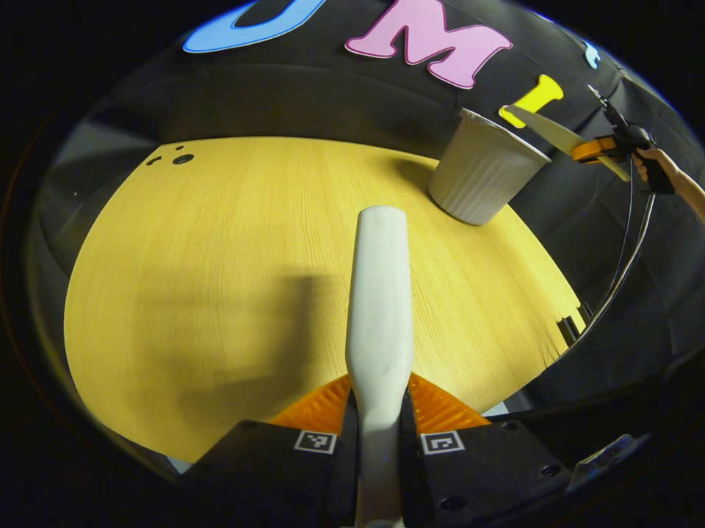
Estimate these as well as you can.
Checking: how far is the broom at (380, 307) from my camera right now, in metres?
0.121 m
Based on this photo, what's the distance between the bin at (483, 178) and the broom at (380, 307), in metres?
0.403 m
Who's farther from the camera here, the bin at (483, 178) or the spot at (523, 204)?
The spot at (523, 204)
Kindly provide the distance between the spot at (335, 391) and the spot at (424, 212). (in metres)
0.442 m
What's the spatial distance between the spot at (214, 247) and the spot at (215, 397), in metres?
0.213 m
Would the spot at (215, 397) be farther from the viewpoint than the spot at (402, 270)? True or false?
True
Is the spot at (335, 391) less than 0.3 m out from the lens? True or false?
True
